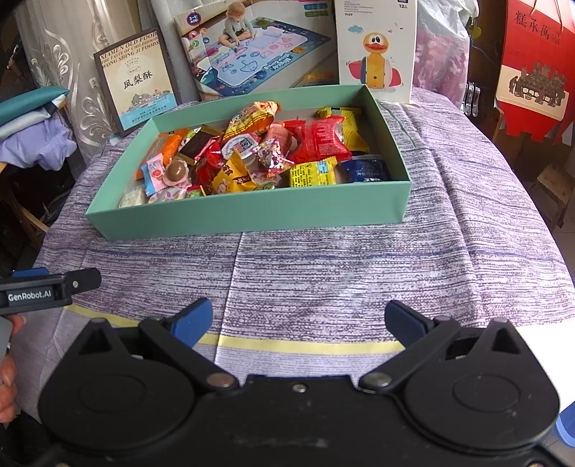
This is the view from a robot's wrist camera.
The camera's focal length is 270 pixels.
Let me check the distance from the spot at (198,119) to the spot at (396,193). Report lengths in m. Round it. Format: JSON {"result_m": 0.36}
Any idea how far the spot at (262,334) is from the spot at (172,153), in m? Round it. Format: JSON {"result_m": 0.32}
The spot at (338,452) from the spot at (189,89), distance, in m? Round it. Format: JSON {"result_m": 0.68}
distance camera the spot at (172,153)
Report lengths in m. Round it. Format: JSON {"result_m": 0.38}
Find the depth of the spot at (316,134). Report lengths in m. Round it. Format: JSON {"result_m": 0.31}
How far is the spot at (262,334) from where the picture was taken, in m? Round it. Format: JSON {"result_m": 0.22}
The spot at (198,119) closer than the spot at (338,452)? Format: JSON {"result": false}
